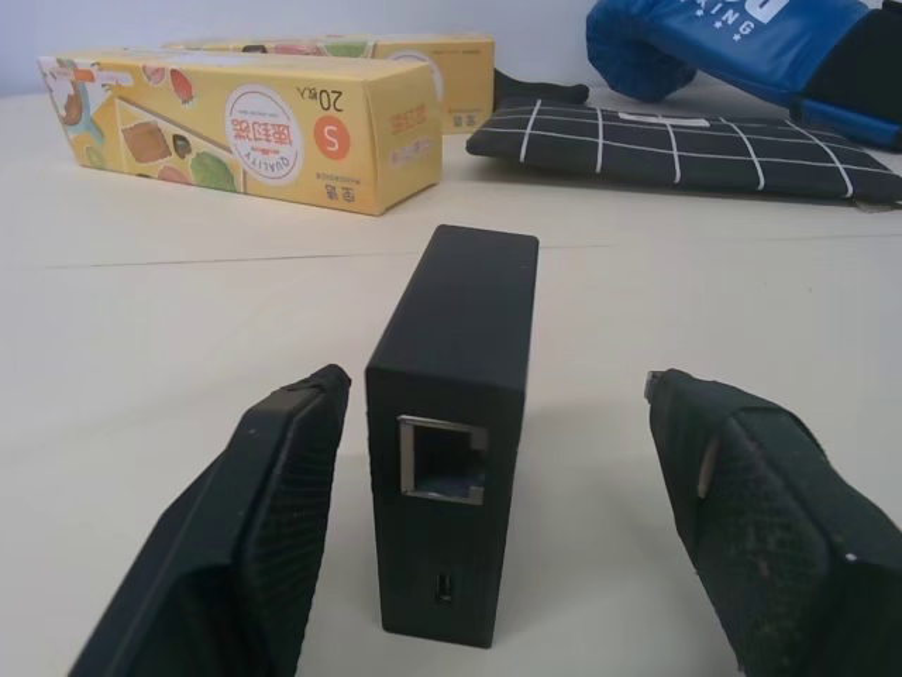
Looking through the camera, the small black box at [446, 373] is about 2.9 inches away.
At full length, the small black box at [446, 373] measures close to 3.1 inches.
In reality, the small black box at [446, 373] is 0.8 inches wide.
